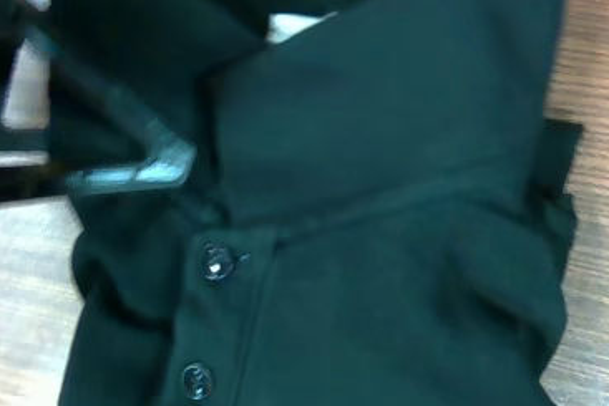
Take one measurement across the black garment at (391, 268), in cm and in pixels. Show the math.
Real size: about 18.6 cm
Edges: (75, 268), (563, 268)
Apparent size = 563 - 75 = 488 px
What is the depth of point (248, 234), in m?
0.190
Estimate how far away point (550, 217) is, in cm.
19.5
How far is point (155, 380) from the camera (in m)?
0.201
